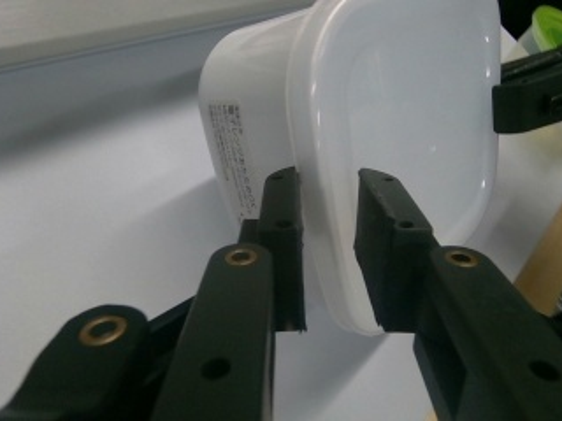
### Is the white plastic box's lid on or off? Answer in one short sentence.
The lid is on the box.

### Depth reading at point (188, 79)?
8.5 inches

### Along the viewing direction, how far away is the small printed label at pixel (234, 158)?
6.1 inches

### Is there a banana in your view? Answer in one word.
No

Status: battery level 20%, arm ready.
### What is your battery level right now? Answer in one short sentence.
My battery level is 20%.

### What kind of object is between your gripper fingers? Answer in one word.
Container

